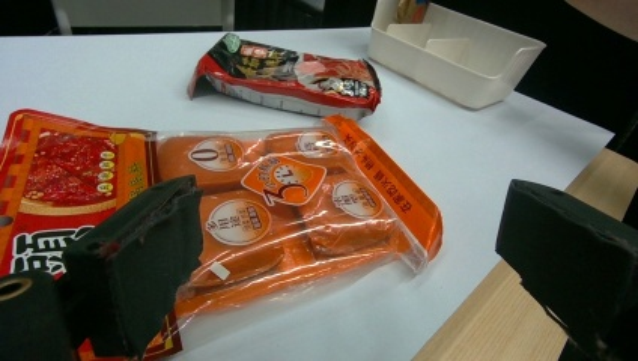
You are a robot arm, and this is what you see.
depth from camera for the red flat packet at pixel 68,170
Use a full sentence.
The red flat packet at pixel 68,170 lies at roughly 20.1 cm from the camera.
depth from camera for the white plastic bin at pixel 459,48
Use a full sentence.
The white plastic bin at pixel 459,48 lies at roughly 52.7 cm from the camera.
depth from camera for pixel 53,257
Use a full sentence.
Pixel 53,257 lies at roughly 15.8 cm from the camera.
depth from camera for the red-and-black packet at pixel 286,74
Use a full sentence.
The red-and-black packet at pixel 286,74 lies at roughly 37.7 cm from the camera.
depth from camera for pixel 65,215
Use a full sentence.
Pixel 65,215 lies at roughly 17.8 cm from the camera.
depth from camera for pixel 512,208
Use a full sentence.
Pixel 512,208 lies at roughly 8.8 cm from the camera.
